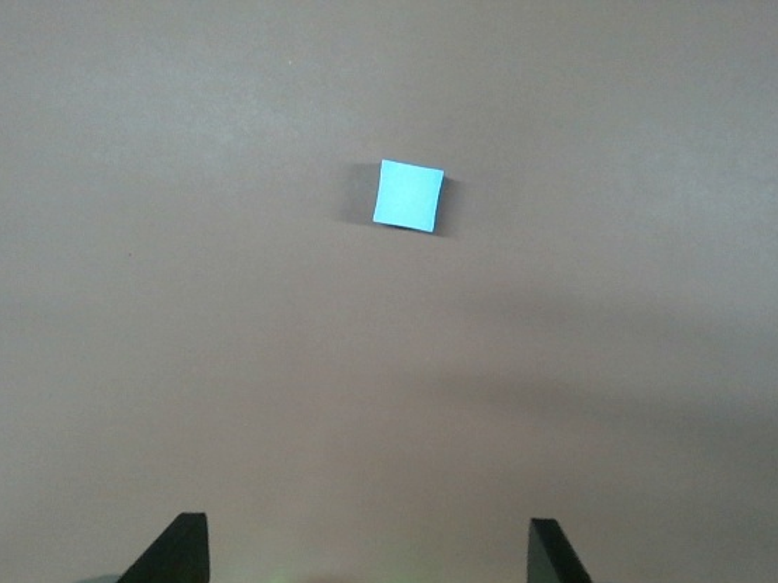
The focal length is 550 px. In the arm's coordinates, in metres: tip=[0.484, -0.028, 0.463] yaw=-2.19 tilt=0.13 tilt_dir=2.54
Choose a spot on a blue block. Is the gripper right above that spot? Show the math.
Blue block: pixel (407, 197)
Going straight down, the gripper lands at: (392, 308)
Gap right in the image: about 0.019 m
Gap up in the image: about 0.119 m
Image right, in the arm's axes = (cos(yaw), sin(yaw)) = (cos(-2.19), sin(-2.19)) = (-0.580, -0.814)
Image up, in the arm's axes = (-sin(yaw), cos(yaw)) = (0.814, -0.580)
Move = gap right * image right + gap up * image up = 0.019 * (-0.580, -0.814) + 0.119 * (0.814, -0.580) = (0.086, -0.084) m
New position = tip + move = (0.484, -0.028) + (0.086, -0.084) = (0.570, -0.112) m
Length of the move = sqrt(0.086^2 + (-0.084)^2) = 0.120 m
Lined up (within 0.02 m)? 0.120 >= 0.02, so no
